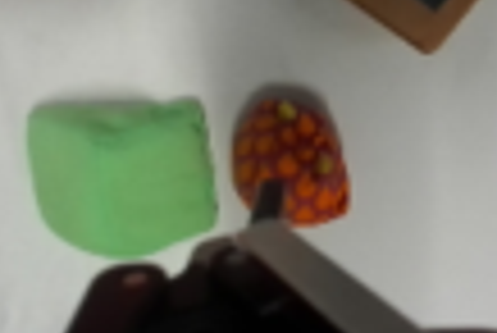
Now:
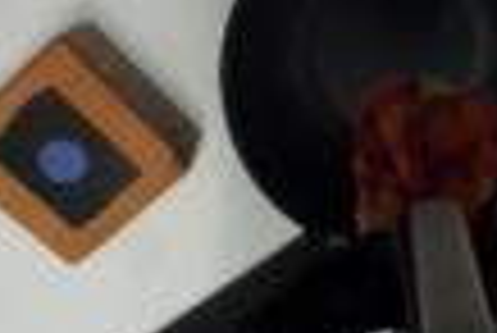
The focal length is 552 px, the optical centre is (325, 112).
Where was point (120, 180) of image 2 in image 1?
out of view
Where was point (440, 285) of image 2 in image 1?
on the gripper
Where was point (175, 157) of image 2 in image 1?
out of view
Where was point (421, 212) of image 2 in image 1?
on the gripper
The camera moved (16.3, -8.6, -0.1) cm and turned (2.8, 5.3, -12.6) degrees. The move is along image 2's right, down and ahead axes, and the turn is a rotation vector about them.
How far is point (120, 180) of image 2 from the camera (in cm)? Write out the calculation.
In image 1: out of view, so can't triangulate
Depth ≈ 27.2 cm
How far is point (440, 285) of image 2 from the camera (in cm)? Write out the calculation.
In image 1: it moves with the camera, so can't triangulate
Depth ≈ 8.8 cm
